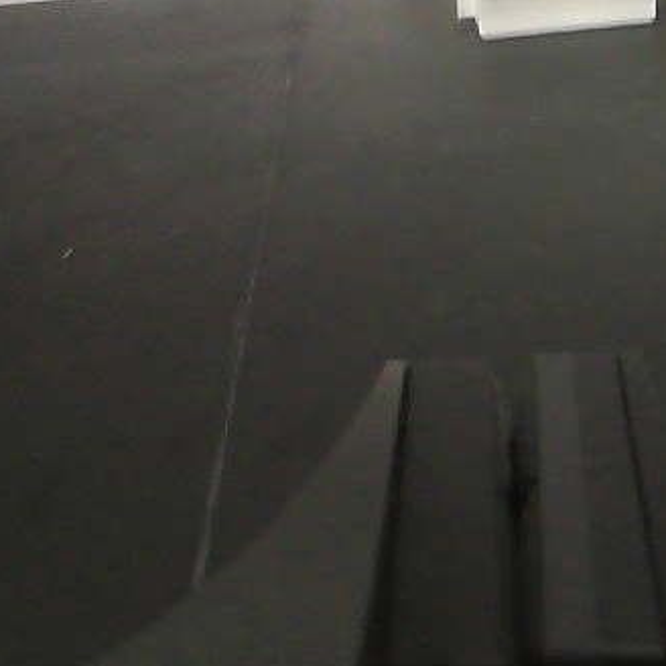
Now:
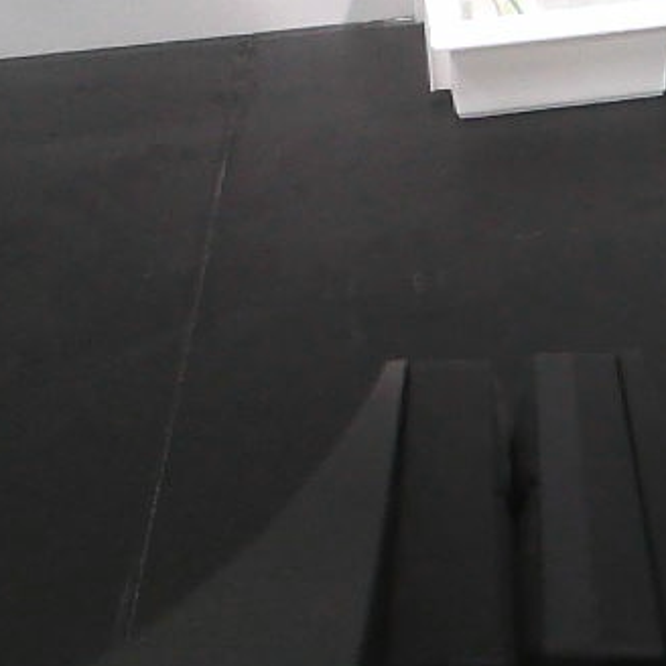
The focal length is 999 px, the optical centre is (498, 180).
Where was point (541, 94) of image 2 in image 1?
[550, 19]
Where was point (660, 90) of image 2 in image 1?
[650, 18]
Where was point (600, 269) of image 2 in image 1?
[588, 139]
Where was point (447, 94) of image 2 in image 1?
[472, 21]
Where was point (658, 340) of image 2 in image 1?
[629, 183]
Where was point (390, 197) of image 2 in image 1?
[425, 94]
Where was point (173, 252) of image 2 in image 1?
[254, 129]
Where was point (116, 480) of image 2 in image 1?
[226, 262]
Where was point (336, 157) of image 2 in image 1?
[380, 66]
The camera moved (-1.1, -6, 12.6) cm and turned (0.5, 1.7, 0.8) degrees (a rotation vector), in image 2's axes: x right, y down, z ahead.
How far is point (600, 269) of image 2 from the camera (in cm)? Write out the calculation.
In image 1: (588, 139)
Lens distortion: small
With the camera's turn undone = (588, 139) rotated by (-0.5, -1.7, -0.8) degrees = (558, 147)
Shift in y = 147 - 269 = -122 px
Pixels from centre = 147 - 180 = -33 px
Depth = (focal length · move down - pixels from centre · move ahead) / shift = (999 · (-6) - (-33) · 12.6) / (-122) = (-5994 - (-415.8)) / (-122) = -5578.2 / (-122) = 45.7 cm
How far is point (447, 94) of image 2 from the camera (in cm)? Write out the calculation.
In image 1: (472, 21)
Lens distortion: small
With the camera's turn undone = (472, 21) rotated by (-0.5, -1.7, -0.8) degrees = (440, 30)
Shift in y = 30 - 94 = -64 px
Pixels from centre = 30 - 180 = -150 px
Depth = (focal length · move down - pixels from centre · move ahead) / shift = (999 · (-6) - (-150) · 12.6) / (-64) = (-5994 - (-1890)) / (-64) = -4104 / (-64) = 64.1 cm
